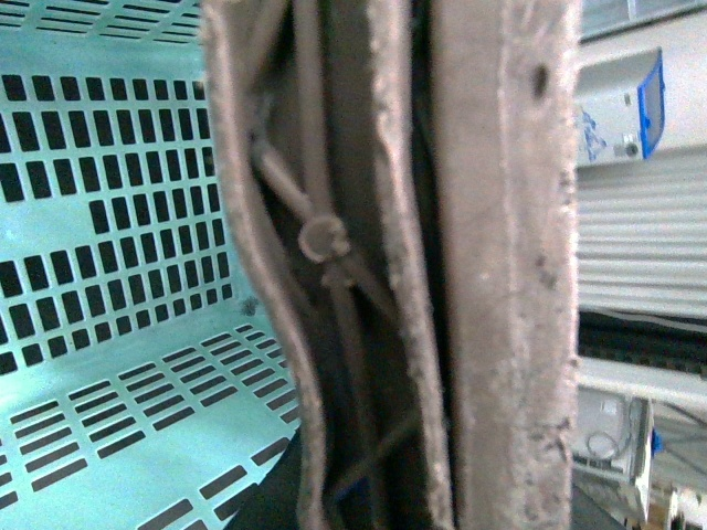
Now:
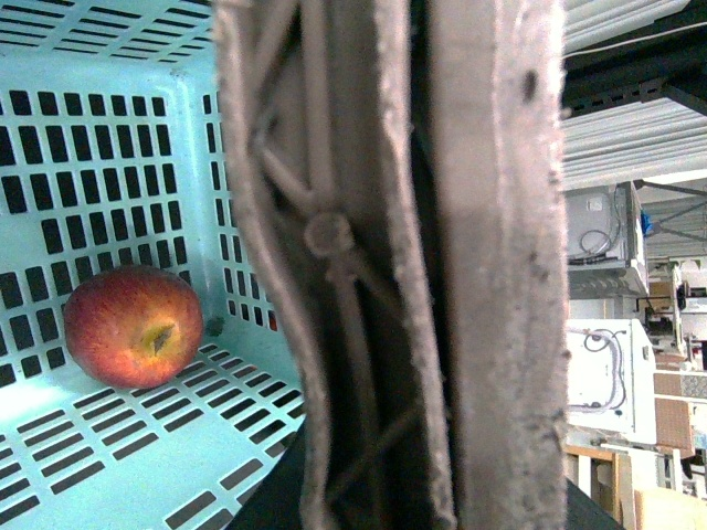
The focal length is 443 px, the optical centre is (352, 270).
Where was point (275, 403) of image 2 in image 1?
out of view
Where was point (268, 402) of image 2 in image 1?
out of view
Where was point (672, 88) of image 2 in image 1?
out of view
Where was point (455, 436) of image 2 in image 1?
on the gripper
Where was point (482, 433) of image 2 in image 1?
on the gripper
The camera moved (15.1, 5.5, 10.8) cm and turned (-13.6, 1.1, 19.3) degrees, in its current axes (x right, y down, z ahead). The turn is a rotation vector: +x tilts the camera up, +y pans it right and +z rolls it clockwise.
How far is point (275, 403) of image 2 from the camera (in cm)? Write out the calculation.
In image 1: out of view, so can't triangulate
Depth ≈ 27.5 cm
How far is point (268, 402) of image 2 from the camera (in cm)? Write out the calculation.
In image 1: out of view, so can't triangulate
Depth ≈ 27.3 cm
